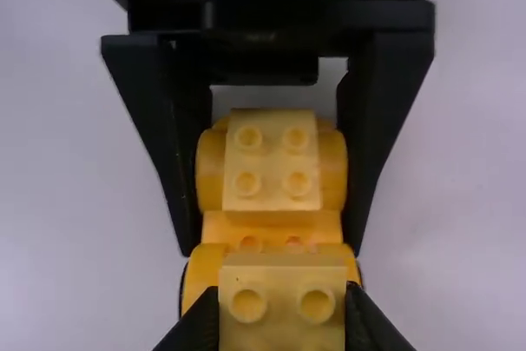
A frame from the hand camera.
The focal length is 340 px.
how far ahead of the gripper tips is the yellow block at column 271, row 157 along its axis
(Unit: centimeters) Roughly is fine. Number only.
3
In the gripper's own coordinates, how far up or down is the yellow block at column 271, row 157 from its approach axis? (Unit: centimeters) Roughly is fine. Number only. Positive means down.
-3
